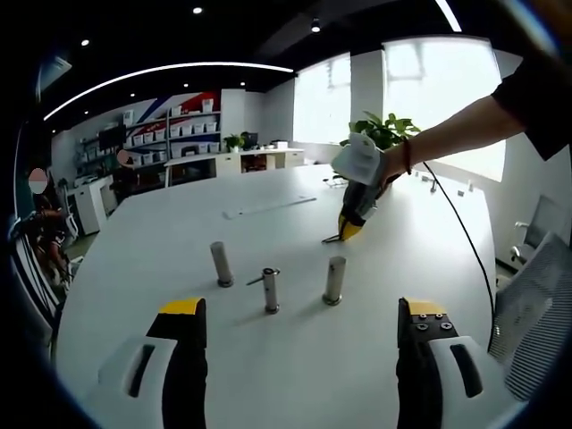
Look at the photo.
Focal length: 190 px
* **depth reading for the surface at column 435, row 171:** 1.87 meters
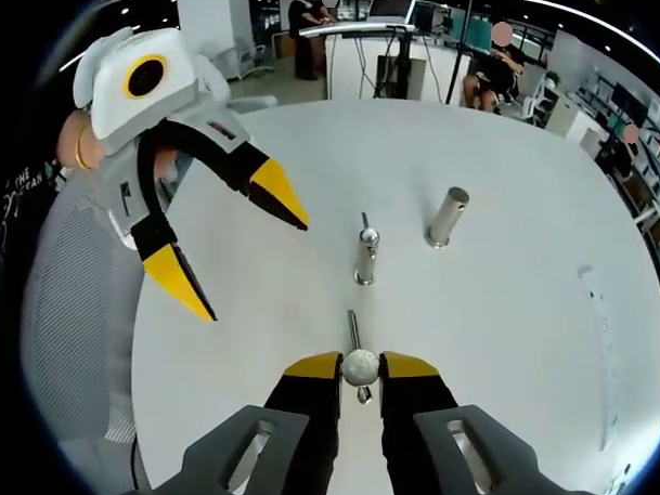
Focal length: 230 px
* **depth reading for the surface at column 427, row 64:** 1.29 meters
